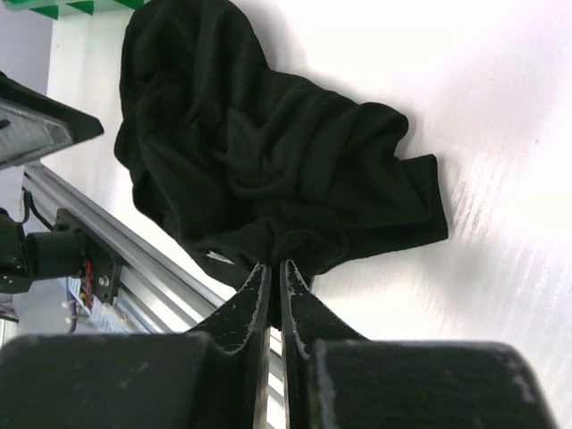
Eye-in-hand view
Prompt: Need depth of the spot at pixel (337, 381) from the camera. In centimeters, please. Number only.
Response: 3.1

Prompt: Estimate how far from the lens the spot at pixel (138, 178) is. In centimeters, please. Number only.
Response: 29.5

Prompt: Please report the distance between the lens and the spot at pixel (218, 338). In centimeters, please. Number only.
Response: 7.0

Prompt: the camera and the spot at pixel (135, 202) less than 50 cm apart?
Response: Yep.

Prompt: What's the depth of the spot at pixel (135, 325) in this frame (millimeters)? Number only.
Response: 404

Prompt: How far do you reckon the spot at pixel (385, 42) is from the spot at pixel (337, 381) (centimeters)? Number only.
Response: 22.6

